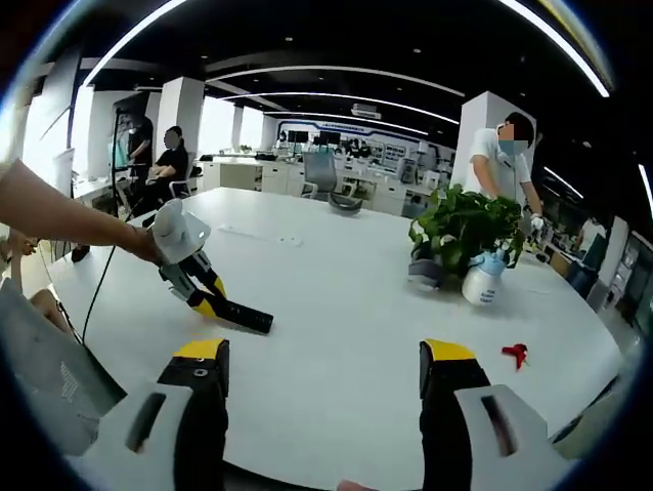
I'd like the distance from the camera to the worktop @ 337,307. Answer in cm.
~42.6 cm.
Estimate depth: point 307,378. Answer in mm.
~268 mm.
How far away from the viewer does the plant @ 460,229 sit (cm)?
~48.8 cm.
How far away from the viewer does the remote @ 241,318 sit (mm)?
~329 mm.
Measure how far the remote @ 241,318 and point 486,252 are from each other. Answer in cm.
~58.2 cm.
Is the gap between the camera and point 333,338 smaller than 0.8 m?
Yes.
